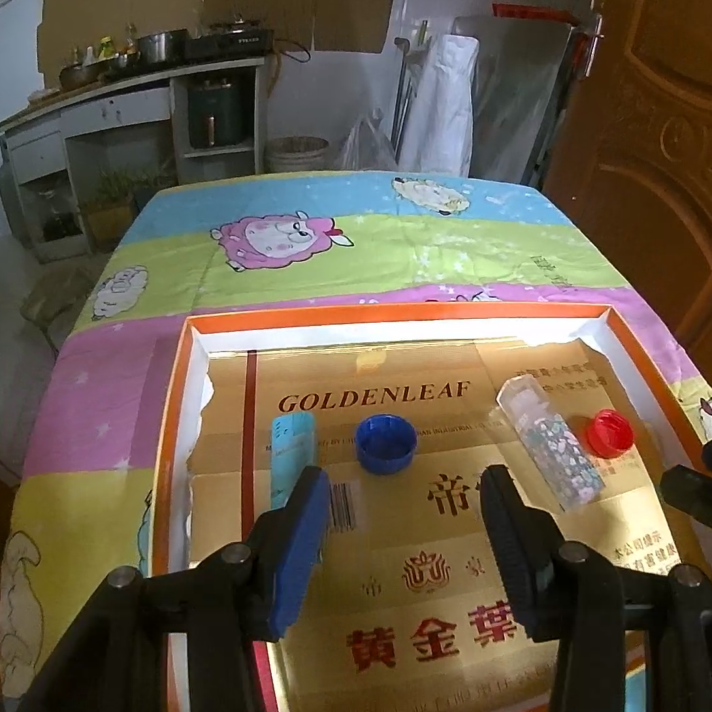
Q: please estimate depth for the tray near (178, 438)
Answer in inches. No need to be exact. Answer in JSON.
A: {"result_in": 7}
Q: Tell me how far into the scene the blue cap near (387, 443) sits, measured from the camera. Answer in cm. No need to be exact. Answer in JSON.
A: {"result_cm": 20}
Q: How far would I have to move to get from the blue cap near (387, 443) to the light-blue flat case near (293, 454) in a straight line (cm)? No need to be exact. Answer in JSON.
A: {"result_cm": 5}
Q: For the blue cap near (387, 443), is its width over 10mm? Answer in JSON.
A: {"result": true}
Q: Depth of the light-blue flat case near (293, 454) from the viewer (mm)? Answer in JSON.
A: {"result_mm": 180}
